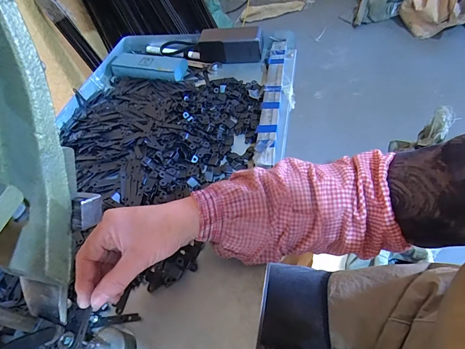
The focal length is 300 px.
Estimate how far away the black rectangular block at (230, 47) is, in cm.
60.9
